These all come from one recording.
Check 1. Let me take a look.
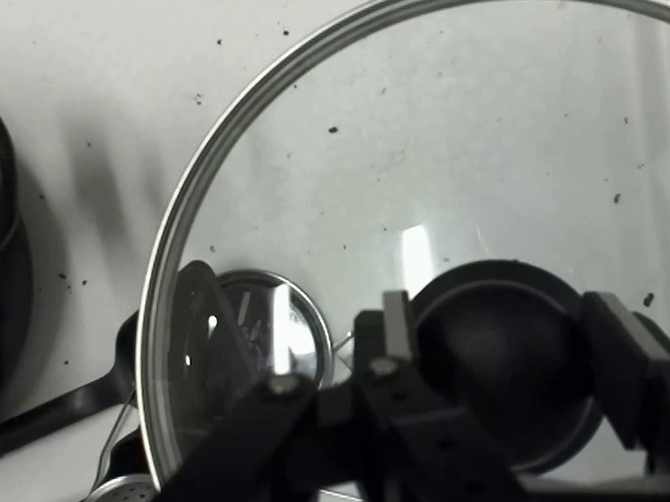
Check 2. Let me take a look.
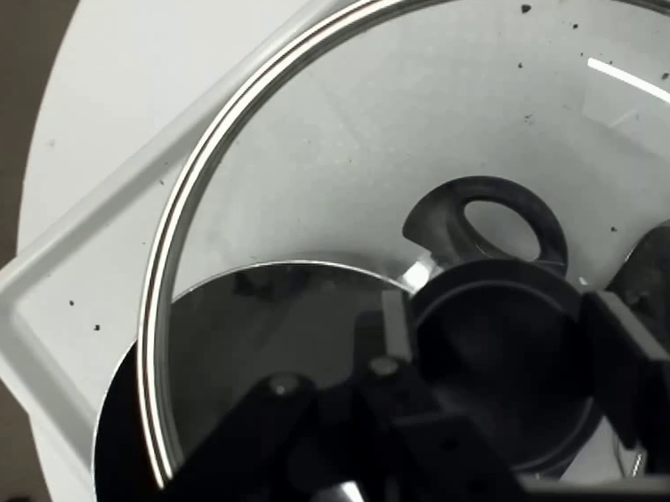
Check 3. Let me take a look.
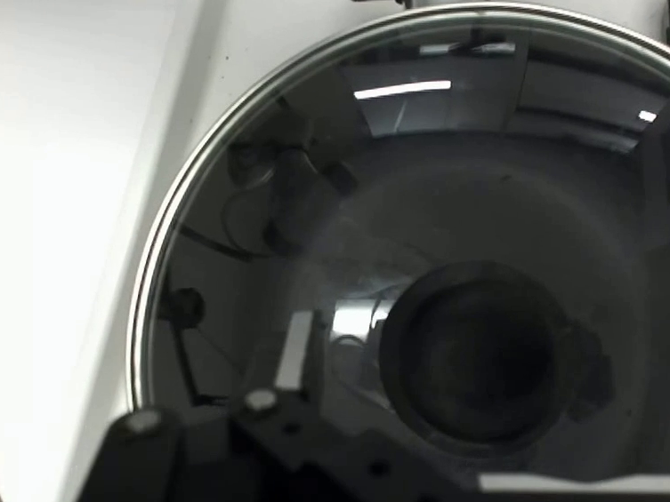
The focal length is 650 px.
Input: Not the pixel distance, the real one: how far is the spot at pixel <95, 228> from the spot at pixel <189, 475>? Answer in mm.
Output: 294
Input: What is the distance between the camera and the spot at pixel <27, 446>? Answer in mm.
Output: 370
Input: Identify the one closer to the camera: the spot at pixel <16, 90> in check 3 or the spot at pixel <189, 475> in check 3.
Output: spot at pixel <189, 475> in check 3
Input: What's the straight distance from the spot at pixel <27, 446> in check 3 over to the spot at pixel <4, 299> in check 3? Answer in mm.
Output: 83
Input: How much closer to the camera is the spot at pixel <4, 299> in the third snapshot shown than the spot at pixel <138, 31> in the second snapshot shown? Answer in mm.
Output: 87
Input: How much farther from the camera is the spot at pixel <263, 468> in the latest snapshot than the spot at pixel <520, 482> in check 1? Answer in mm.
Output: 22
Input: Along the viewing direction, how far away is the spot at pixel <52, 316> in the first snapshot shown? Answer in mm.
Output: 420
